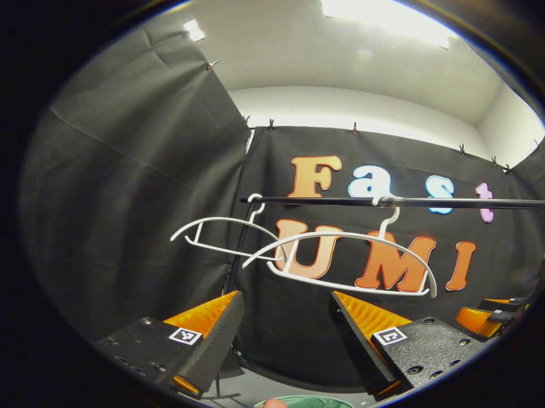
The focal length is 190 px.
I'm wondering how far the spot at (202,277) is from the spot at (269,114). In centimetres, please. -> about 188 centimetres
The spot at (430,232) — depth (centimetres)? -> about 61 centimetres
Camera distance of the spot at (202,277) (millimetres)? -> about 767 millimetres
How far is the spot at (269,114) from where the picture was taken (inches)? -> about 71 inches
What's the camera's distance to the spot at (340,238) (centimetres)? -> about 76 centimetres
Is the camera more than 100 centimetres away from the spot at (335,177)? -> nope
